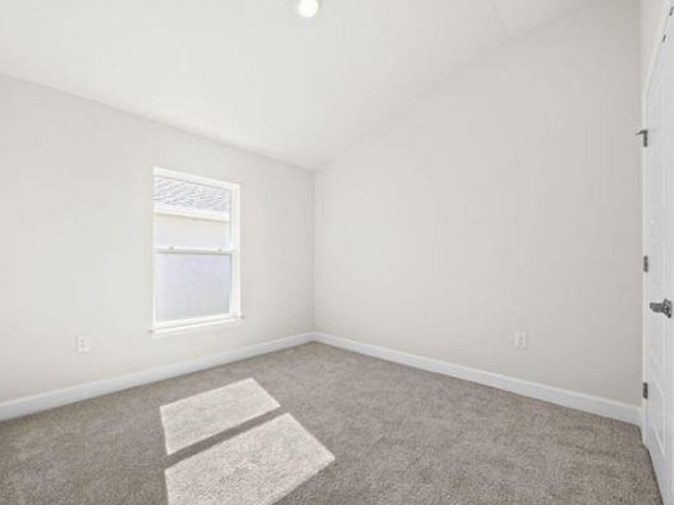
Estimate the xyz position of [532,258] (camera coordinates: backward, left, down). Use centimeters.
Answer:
(-281, -158, 5)

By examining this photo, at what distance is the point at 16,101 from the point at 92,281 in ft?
4.48

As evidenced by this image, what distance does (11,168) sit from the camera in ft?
7.22

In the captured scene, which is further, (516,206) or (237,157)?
(237,157)

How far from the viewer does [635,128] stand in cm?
241

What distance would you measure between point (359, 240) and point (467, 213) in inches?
50.3

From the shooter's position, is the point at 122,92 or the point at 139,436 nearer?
the point at 139,436

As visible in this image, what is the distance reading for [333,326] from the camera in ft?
14.0

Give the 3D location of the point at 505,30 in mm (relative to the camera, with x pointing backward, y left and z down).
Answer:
(-2871, -1367, -1808)

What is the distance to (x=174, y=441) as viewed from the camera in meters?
1.94

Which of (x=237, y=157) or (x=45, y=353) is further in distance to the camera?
(x=237, y=157)

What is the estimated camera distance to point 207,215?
3.48 meters

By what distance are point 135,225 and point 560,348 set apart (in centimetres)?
365

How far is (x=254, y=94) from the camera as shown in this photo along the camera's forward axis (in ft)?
9.53

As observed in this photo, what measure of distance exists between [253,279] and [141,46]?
236 cm

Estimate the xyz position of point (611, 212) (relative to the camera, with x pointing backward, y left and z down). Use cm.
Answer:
(-248, -194, -28)

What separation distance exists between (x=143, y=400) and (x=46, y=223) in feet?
5.00

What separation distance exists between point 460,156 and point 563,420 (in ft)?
7.46

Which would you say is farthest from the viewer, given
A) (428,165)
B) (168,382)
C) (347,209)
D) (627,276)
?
(347,209)

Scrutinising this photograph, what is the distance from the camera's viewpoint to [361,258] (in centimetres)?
396

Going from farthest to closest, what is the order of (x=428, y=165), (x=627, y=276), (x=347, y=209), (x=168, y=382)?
(x=347, y=209), (x=428, y=165), (x=168, y=382), (x=627, y=276)

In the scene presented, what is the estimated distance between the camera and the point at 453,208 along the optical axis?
324 centimetres

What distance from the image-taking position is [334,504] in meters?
1.47
